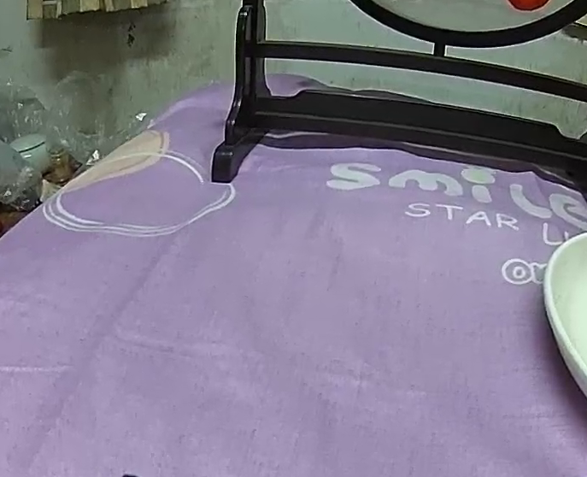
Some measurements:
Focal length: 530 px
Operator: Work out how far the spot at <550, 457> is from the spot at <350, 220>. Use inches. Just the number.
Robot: 8.7
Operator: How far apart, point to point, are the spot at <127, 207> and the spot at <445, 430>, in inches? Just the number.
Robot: 10.9
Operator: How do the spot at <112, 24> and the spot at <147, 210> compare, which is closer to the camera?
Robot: spot at <147, 210>
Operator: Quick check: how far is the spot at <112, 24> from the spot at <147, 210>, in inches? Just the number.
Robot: 37.5
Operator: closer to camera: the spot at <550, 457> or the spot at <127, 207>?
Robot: spot at <550, 457>
